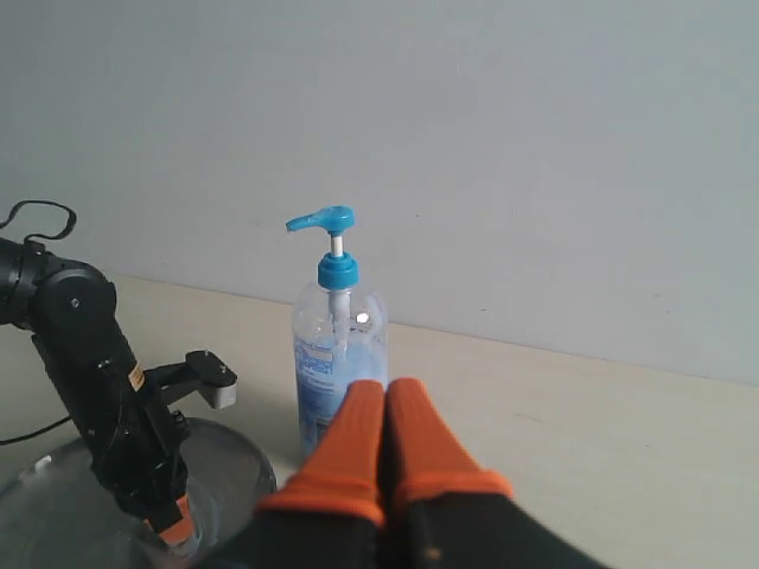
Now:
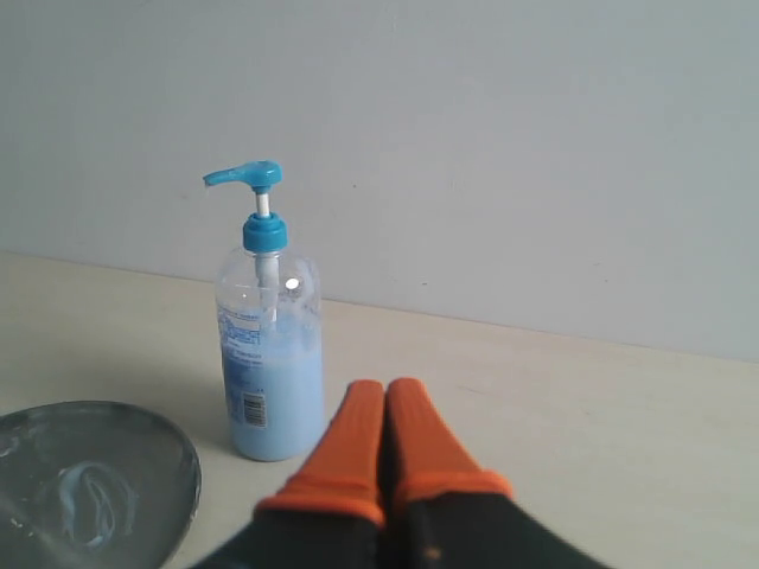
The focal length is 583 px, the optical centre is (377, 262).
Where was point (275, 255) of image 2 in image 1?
[347, 291]
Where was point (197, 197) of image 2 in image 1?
[269, 225]
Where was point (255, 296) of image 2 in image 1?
[329, 330]
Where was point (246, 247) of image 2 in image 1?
[320, 283]
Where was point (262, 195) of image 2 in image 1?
[337, 237]
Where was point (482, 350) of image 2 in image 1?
[541, 377]
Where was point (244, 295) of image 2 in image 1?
[319, 328]
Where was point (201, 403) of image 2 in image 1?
[274, 422]
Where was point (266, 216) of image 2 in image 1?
[339, 256]
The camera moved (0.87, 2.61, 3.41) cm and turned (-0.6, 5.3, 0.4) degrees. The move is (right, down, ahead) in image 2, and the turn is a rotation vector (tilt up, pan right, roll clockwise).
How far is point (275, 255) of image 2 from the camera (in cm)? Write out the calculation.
Same point in image 1: (347, 291)
Lens distortion: small
With the camera's turn undone = (347, 291) rotated by (0.6, -5.3, -0.4) degrees = (293, 286)
Parallax in y = 286 − 255 = 31 px
Pixels from centre = 286 − 262 = 24 px
Depth = (focal length × move down − pixels from centre × move ahead) / parallax = (583 × 2.61 − 24 × 3.41) / 31 = (1521.63 − 81.84) / 31 = 1439.79 / 31 = 46.4 cm
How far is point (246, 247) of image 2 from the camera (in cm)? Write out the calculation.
Same point in image 1: (320, 283)
Lens distortion: small
With the camera's turn undone = (320, 283) rotated by (0.6, -5.3, -0.4) degrees = (265, 278)
Parallax in y = 278 − 247 = 31 px
Pixels from centre = 278 − 262 = 16 px
Depth = (focal length × move down − pixels from centre × move ahead) / parallax = (583 × 2.61 − 16 × 3.41) / 31 = (1521.63 − 54.56) / 31 = 1467.07 / 31 = 47.3 cm
